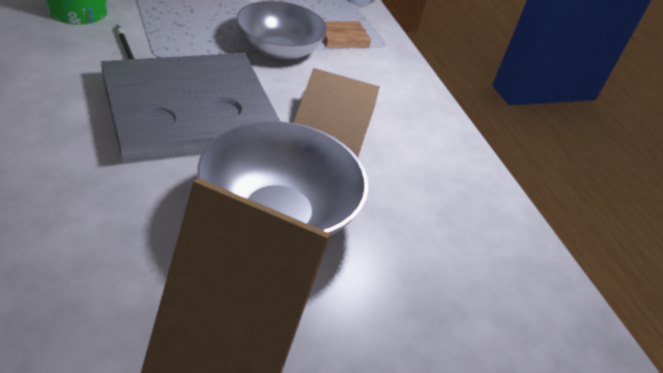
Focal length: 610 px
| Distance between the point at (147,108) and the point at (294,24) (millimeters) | 343 |
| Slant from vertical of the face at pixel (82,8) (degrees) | 2 |
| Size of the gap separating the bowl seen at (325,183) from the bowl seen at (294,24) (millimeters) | 202 |
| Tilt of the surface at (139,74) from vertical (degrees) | 90 |
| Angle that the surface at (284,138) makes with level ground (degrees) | 63 |
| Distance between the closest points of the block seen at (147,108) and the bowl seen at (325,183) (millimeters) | 32 |
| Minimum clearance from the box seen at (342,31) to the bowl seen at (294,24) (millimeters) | 21 |
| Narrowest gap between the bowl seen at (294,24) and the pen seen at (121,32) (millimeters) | 165 |
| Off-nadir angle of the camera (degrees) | 48 |
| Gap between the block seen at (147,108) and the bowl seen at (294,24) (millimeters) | 19 |
